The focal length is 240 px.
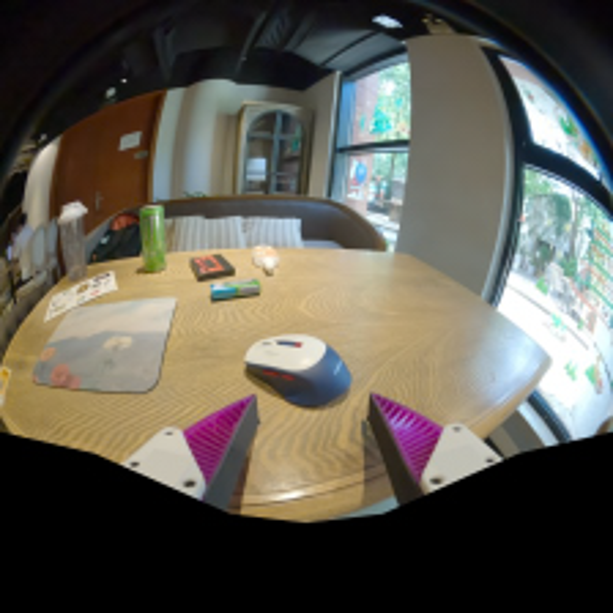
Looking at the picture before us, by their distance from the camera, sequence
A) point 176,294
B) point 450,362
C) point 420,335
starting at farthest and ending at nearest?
point 176,294 > point 420,335 > point 450,362

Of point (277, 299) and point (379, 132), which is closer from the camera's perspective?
point (277, 299)

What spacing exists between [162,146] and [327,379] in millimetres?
3212

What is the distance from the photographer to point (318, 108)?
2.054 meters

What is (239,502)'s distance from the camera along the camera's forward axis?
120mm

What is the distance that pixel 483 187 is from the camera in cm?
77.4

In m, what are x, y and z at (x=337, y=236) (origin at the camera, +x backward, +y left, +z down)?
(-1.500, -0.201, -0.448)

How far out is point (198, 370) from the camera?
0.234m

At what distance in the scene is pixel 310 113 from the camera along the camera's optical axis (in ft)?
6.968

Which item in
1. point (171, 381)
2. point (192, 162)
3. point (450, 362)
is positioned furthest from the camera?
point (192, 162)

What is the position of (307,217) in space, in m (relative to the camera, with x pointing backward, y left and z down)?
(-1.482, -0.006, -0.572)

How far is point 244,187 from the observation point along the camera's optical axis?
2264 mm

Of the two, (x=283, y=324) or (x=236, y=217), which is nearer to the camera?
(x=283, y=324)

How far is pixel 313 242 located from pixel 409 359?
4.113ft

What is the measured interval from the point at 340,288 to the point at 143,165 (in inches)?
123.97

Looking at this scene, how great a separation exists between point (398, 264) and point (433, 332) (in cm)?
36.4

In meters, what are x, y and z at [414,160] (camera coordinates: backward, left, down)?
(-1.123, -0.642, -0.870)

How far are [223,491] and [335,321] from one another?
0.293 m

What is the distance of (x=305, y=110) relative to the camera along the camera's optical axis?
206.9 centimetres

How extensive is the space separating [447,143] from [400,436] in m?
1.405

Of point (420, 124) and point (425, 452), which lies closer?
point (425, 452)

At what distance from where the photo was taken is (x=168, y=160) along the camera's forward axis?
6.941 feet

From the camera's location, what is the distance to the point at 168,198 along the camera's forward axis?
2.341 meters
